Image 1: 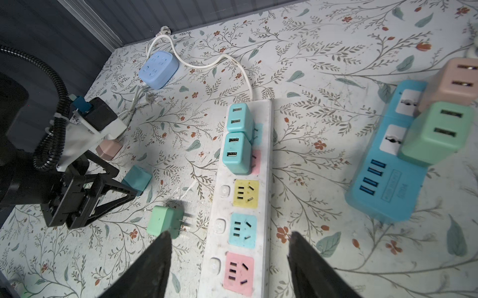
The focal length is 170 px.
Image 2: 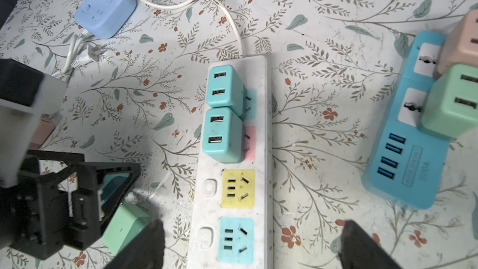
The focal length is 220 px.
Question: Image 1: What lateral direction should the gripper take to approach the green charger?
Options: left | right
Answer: left

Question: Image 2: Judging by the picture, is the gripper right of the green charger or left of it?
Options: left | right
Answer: left

